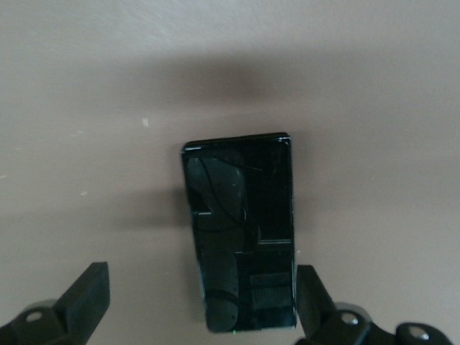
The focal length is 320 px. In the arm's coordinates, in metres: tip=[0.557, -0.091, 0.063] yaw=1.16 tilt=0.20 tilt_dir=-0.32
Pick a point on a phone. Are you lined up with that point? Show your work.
Phone: pixel (238, 177)
Where the gripper would land: (208, 217)
Offset right in the picture ≈ 0.020 m
Offset up in the picture ≈ 0.029 m
Picture right, in the arm's axes = (cos(yaw), sin(yaw)) = (cos(1.16), sin(1.16)) = (0.399, 0.917)
Picture up, in the arm's axes = (-sin(yaw), cos(yaw)) = (-0.917, 0.399)
Move = offset right × picture right + offset up × picture up = 0.020 × (0.399, 0.917) + 0.029 × (-0.917, 0.399) = (-0.019, 0.030) m
Target = tip + move = (0.557, -0.091) + (-0.019, 0.030) = (0.538, -0.061) m
Length of the move = √((-0.019)² + 0.030²) = 0.036 m
Lined up (within 0.02 m)? 0.036 ≥ 0.02, so no
